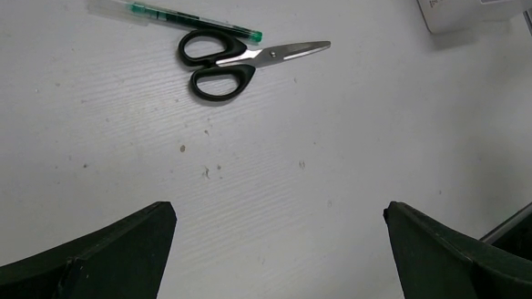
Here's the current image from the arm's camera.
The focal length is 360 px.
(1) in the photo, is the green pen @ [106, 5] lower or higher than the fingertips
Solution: higher
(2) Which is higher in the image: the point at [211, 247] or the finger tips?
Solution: the finger tips
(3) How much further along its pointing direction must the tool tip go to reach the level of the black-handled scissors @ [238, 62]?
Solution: 19.4 centimetres
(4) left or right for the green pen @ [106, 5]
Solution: left
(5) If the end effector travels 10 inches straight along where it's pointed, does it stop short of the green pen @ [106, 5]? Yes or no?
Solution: no
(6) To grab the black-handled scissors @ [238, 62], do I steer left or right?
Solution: left
